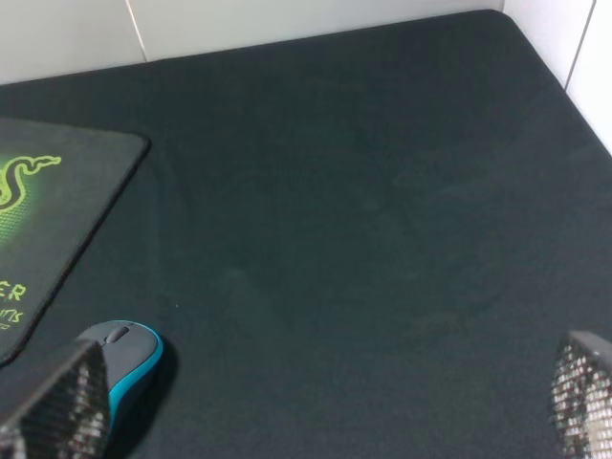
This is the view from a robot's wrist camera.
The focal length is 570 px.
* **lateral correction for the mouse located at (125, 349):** left
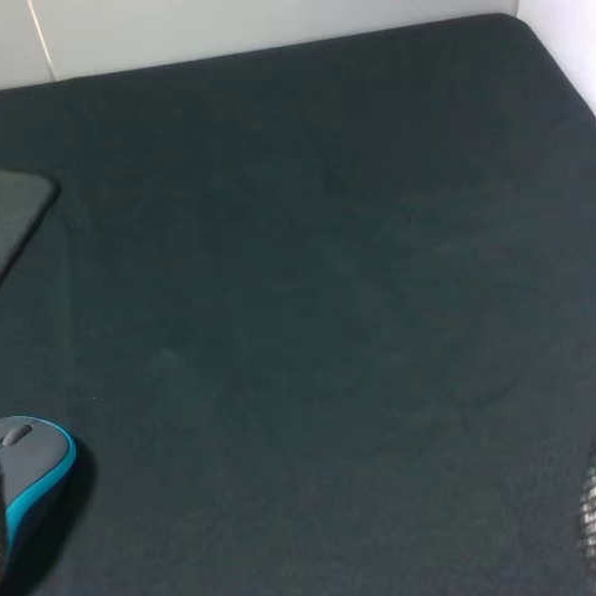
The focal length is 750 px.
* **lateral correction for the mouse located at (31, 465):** left
